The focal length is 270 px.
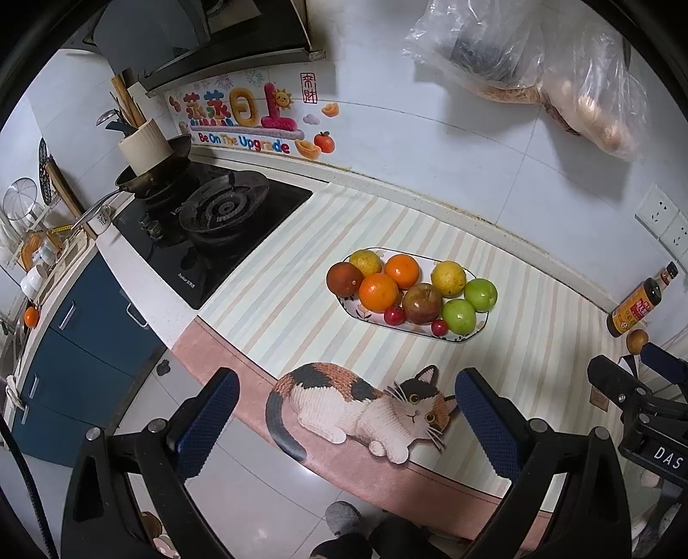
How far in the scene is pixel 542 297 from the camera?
0.450 m

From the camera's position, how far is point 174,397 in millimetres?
1091

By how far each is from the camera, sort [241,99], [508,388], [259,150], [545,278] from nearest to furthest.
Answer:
[508,388] → [545,278] → [241,99] → [259,150]

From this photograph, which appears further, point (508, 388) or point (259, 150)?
point (259, 150)

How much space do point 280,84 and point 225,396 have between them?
2.218 feet

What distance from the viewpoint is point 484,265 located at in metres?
0.497

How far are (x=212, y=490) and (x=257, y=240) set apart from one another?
3.791 ft

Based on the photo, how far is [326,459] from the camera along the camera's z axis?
325mm

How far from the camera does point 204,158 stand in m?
0.826

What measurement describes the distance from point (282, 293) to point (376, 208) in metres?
0.298

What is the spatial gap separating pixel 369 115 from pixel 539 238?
0.446m

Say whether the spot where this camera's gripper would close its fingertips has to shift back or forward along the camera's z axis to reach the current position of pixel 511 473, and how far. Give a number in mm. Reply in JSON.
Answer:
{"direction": "back", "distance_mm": 74}

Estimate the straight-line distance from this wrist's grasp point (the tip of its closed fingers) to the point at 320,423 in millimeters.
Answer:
277

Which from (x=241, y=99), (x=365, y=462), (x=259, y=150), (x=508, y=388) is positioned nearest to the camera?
(x=365, y=462)

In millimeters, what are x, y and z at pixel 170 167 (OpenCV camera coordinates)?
(-554, -393, 628)

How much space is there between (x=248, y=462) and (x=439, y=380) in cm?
101.4

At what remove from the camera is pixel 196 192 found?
603 millimetres

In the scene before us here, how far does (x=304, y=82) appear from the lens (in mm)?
452

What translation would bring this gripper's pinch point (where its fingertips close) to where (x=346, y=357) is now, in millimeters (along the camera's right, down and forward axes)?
(2, 68, 281)

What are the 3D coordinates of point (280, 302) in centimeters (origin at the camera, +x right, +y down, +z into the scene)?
(-11.9, 1.9, 47.0)

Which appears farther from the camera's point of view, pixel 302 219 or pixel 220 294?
pixel 302 219

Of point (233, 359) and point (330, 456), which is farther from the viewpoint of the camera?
point (233, 359)

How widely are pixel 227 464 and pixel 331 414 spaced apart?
3.197ft

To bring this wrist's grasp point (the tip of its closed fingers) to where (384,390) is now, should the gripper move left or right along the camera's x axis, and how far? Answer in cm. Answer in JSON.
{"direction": "right", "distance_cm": 5.8}

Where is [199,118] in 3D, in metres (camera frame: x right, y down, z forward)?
(-0.538, -0.639, 0.700)

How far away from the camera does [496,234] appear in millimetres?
504

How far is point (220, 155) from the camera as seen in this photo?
79.7cm
